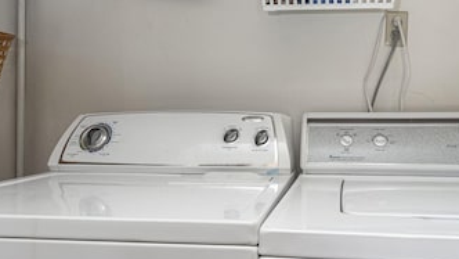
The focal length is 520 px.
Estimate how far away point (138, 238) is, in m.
0.892
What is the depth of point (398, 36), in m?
1.632
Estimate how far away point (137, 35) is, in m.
1.752
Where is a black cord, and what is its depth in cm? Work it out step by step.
Position in the image: (387, 63)
Edge pixels: (372, 104), (394, 24)
Apparent size = √((394 - 372)² + (104 - 24)²) = 83 px
Real size ≈ 26.1 cm
Distance = focal length × real size / apparent size = 520 × 26.1 / 83 = 163.5 cm
